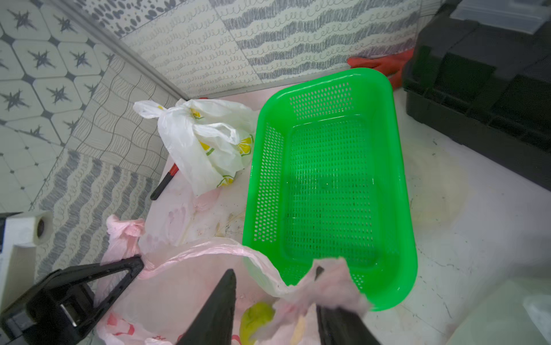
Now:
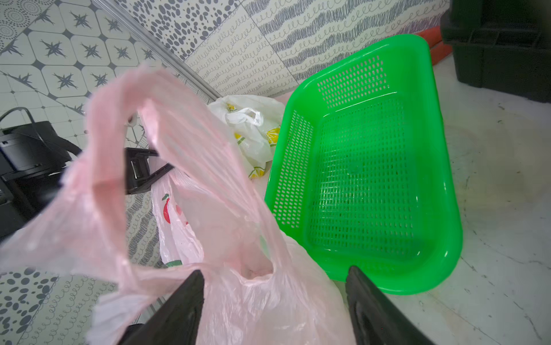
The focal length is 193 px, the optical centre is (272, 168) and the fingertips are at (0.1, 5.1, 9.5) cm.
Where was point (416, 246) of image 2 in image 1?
[376, 256]
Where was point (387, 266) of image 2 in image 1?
[355, 275]
